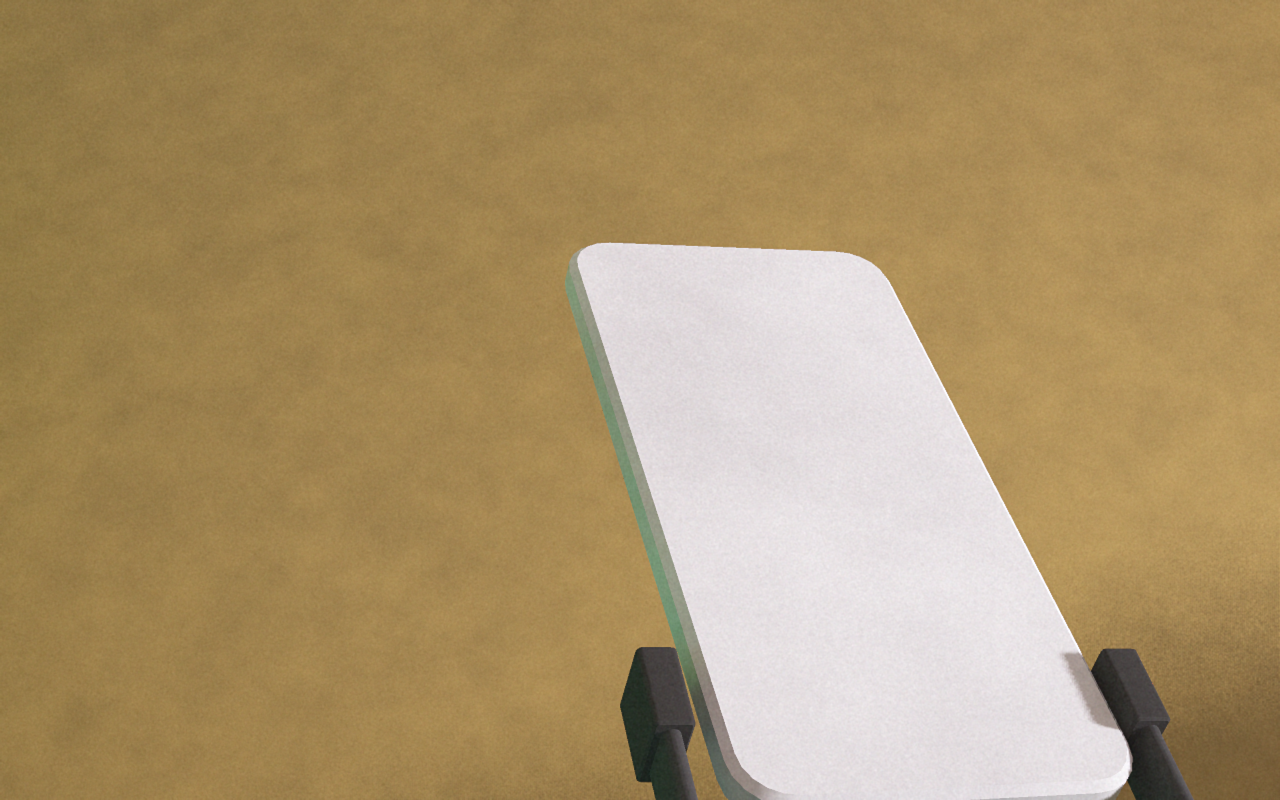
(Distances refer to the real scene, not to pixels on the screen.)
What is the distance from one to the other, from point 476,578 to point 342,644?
124 millimetres

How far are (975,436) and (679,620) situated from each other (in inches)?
54.79

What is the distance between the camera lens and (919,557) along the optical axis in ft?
1.149

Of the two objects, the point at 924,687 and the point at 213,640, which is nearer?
the point at 924,687

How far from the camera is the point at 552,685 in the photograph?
1.542 metres

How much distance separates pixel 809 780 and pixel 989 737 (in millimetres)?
35

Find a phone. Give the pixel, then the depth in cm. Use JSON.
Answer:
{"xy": [830, 537], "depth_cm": 34.9}

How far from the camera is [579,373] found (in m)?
1.740

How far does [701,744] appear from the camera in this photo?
150.7cm

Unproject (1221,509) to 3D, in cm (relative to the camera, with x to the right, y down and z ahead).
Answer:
(49.9, 9.4, 163.6)

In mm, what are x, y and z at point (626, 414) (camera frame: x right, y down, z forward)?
(-3, 3, 365)

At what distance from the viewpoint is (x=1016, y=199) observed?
1865mm

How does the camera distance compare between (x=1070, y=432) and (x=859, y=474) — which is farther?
(x=1070, y=432)

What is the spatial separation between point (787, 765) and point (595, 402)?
1417 mm

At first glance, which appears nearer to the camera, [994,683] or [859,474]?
[994,683]

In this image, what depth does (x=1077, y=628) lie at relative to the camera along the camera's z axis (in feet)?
5.137

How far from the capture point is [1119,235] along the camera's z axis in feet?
6.015

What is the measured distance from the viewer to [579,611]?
1.584 m
